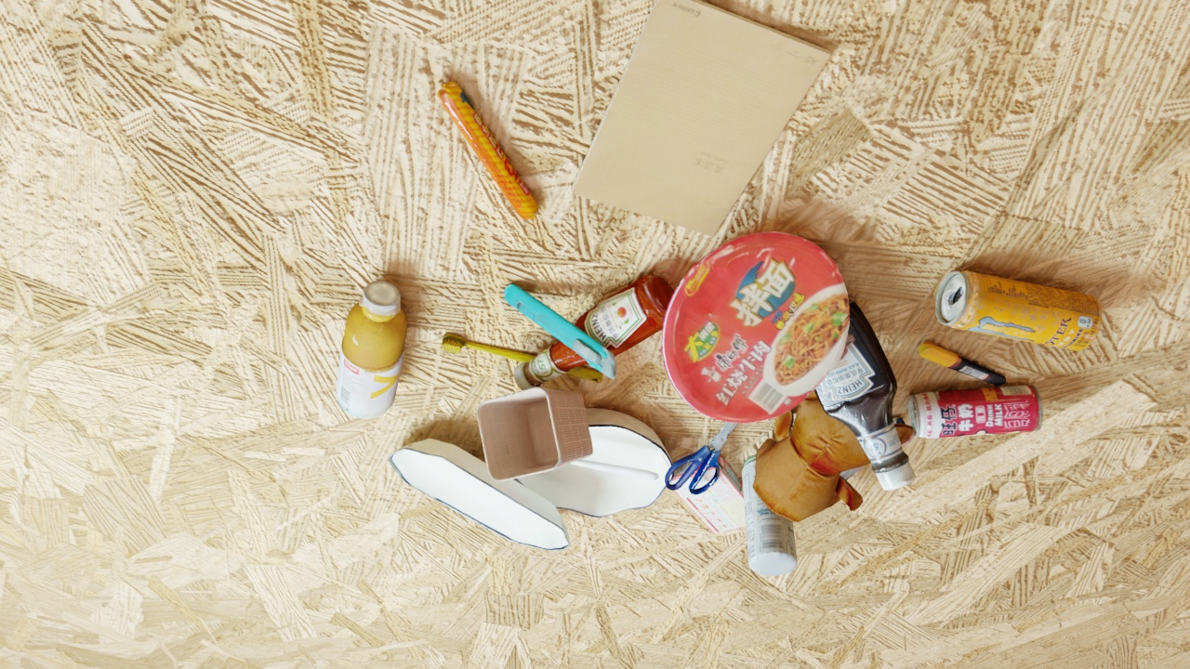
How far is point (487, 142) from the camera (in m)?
0.755
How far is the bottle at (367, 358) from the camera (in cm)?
93.7
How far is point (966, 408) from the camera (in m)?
0.947
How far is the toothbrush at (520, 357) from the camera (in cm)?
97.6
